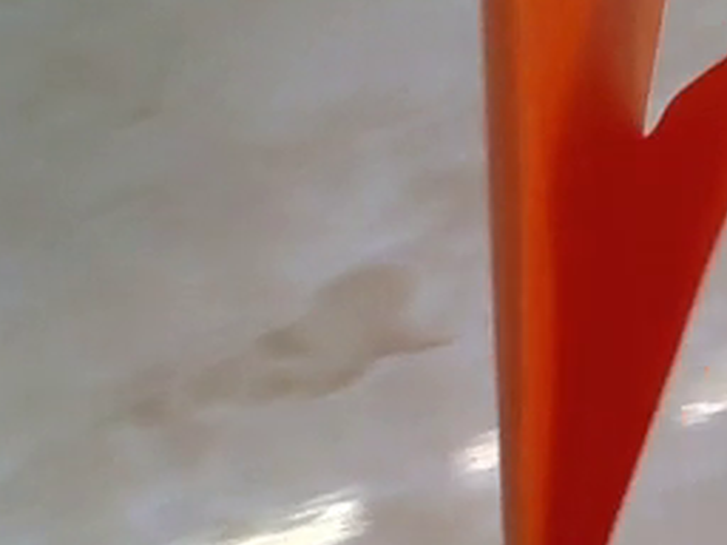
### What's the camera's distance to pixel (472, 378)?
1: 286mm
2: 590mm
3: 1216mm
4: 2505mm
1

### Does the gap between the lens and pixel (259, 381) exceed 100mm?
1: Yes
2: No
1

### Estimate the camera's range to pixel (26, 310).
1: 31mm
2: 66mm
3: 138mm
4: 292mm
4

